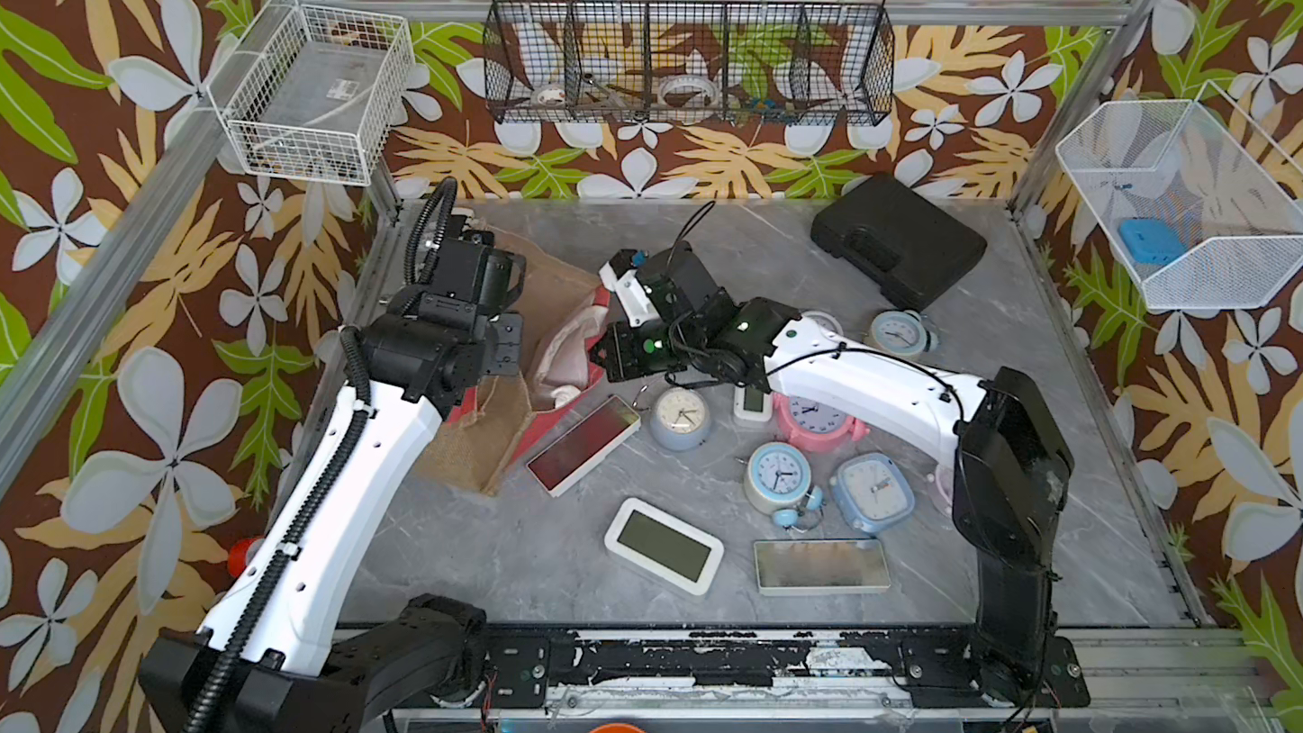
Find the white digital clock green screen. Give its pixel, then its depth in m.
(673, 551), 0.799 m
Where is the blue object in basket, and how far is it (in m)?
(1152, 241), 0.819 m
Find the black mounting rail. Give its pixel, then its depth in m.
(518, 668), 0.752 m
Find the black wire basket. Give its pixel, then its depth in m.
(820, 49), 0.983 m
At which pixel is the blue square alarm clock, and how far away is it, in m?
(873, 494), 0.857 m
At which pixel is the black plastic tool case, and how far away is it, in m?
(905, 245), 1.090 m
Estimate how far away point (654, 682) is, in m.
0.756
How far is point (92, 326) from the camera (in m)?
0.583
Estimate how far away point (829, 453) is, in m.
0.928
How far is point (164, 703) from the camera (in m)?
0.372
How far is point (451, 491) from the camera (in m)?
0.887
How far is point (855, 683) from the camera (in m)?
0.760
